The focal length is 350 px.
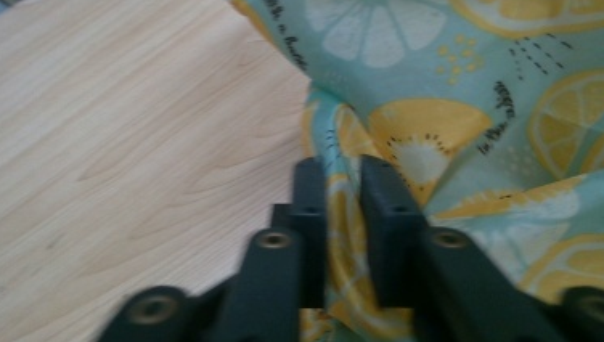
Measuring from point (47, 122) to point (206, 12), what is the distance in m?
0.135

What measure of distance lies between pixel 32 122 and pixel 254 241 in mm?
245

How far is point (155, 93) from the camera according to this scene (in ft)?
0.770

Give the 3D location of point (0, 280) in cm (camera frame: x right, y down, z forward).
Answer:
(-17.1, 6.2, 20.0)

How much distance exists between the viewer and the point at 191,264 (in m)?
0.191

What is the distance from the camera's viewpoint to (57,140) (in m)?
0.230

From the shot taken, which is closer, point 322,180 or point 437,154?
point 322,180

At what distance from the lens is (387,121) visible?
0.156 meters

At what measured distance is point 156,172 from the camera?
0.700ft

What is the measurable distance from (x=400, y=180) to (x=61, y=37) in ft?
0.950

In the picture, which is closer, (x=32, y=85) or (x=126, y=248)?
(x=126, y=248)

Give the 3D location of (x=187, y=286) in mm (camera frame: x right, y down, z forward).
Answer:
(-61, 61, 186)

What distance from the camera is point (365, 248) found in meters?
0.092

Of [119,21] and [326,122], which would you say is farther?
[119,21]

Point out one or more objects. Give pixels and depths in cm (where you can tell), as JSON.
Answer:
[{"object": "bag", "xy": [447, 134]}, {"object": "tabletop", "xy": [110, 158], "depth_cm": 22.1}]

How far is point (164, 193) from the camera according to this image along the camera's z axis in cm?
20.8

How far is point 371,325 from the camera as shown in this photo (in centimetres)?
8.4

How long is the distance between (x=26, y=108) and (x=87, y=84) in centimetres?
4.5
